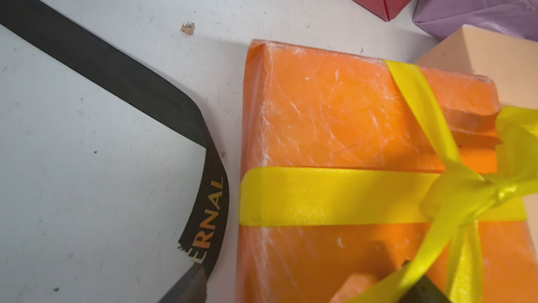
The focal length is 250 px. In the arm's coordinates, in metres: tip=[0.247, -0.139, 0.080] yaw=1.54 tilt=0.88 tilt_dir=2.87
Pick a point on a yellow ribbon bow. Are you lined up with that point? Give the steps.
Yellow ribbon bow: pixel (287, 196)
Where the gripper would land, going straight down: (282, 265)
Error right in the image ≈ -0.002 m
Error up in the image ≈ 0.022 m
Image right, in the arm's axes = (cos(yaw), sin(yaw)) = (cos(1.54), sin(1.54)) = (0.031, 1.000)
Image up, in the arm's axes = (-sin(yaw), cos(yaw)) = (-1.000, 0.031)
Move = error right * image right + error up * image up = -0.002 * (0.031, 1.000) + 0.022 * (-1.000, 0.031) = (-0.022, -0.001) m
Target = tip + move = (0.247, -0.139) + (-0.022, -0.001) = (0.225, -0.140) m
Distance to move = sqrt((-0.022)^2 + (-0.001)^2) = 0.022 m
Lined up (within 0.02 m)? 0.022 >= 0.02, so no
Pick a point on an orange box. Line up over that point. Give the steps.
Orange box: pixel (328, 114)
Where the gripper would land, going straight down: (282, 265)
Error right in the image ≈ 0.016 m
Error up in the image ≈ 0.054 m
Image right, in the arm's axes = (cos(yaw), sin(yaw)) = (cos(1.54), sin(1.54)) = (0.031, 1.000)
Image up, in the arm's axes = (-sin(yaw), cos(yaw)) = (-1.000, 0.031)
Move = error right * image right + error up * image up = 0.016 * (0.031, 1.000) + 0.054 * (-1.000, 0.031) = (-0.054, 0.018) m
Target = tip + move = (0.247, -0.139) + (-0.054, 0.018) = (0.193, -0.121) m
Distance to move = sqrt((-0.054)^2 + 0.018^2) = 0.057 m
Lined up before moving (within 0.02 m)? 0.057 >= 0.02, so no
